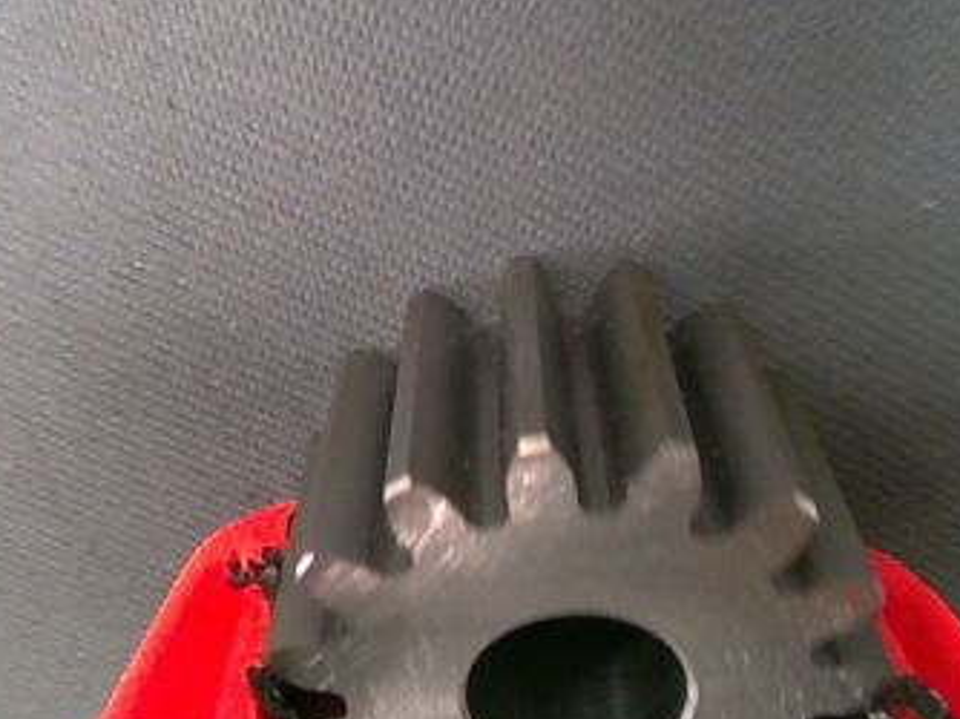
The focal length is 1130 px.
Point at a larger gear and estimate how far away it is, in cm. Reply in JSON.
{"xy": [579, 596], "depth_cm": 6.8}
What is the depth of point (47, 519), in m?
0.102
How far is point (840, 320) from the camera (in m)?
0.091
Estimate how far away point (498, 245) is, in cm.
8.8
